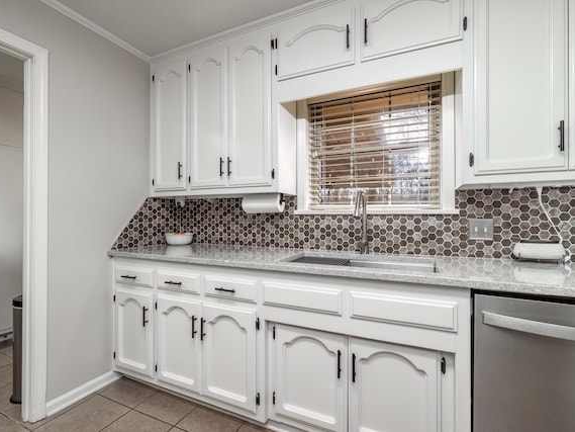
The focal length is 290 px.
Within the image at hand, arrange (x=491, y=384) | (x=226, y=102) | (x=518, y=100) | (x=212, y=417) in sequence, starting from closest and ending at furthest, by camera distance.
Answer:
(x=491, y=384)
(x=518, y=100)
(x=212, y=417)
(x=226, y=102)

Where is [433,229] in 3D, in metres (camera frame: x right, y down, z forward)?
(0.89, 0.08, 1.74)

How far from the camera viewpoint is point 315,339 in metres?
1.44

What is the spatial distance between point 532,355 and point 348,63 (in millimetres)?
1615

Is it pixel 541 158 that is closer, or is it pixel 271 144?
pixel 541 158

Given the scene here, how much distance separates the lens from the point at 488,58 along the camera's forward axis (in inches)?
52.7

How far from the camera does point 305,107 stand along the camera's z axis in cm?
214

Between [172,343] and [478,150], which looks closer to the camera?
[478,150]

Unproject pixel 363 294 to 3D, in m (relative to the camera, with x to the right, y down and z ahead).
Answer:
(0.35, 0.36, 1.32)

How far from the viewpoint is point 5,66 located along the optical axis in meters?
2.71

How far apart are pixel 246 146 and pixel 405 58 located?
1086 millimetres

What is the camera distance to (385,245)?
1.86 m

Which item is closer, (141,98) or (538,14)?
(538,14)

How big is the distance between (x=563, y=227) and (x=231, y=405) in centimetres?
205

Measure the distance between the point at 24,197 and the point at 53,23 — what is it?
3.55ft

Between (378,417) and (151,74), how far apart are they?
9.29 feet

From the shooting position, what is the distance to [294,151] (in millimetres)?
2122

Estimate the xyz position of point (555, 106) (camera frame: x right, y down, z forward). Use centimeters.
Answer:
(118, -48, 123)

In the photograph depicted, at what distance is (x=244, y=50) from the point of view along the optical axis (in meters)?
1.99

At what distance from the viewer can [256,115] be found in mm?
1943

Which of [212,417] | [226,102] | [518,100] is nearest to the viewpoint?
[518,100]

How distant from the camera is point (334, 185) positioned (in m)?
2.12

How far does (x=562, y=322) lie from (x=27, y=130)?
8.94ft
